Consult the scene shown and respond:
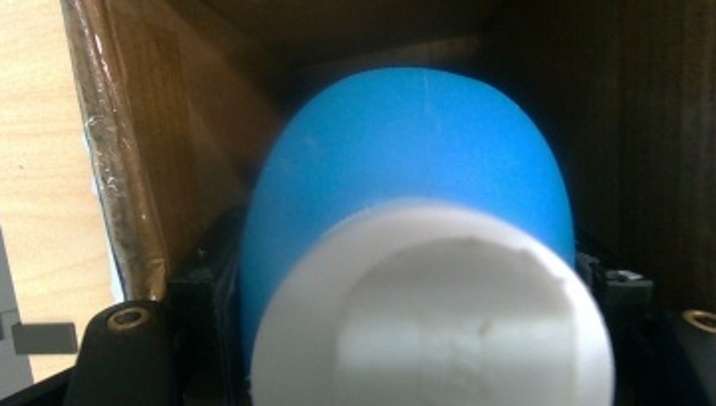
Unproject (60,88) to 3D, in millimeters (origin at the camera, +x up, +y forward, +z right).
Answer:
(69, 254, -180)

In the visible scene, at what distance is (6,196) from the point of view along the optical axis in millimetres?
267

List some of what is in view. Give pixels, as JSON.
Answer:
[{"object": "blue bottle", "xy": [410, 186]}]

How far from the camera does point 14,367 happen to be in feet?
3.269

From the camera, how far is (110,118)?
62mm

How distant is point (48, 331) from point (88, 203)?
0.312 ft

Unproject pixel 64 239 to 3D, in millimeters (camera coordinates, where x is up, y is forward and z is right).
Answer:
(-24, 268, -187)

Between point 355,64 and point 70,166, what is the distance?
0.190m

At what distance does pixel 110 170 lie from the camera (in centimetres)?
6.3

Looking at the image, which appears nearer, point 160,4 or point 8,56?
point 160,4

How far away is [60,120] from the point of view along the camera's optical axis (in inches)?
10.11

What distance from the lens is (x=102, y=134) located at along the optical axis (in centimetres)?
6.2

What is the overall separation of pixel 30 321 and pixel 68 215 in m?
0.081

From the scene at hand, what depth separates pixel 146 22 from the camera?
7.1 cm

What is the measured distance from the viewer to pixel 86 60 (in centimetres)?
6.0
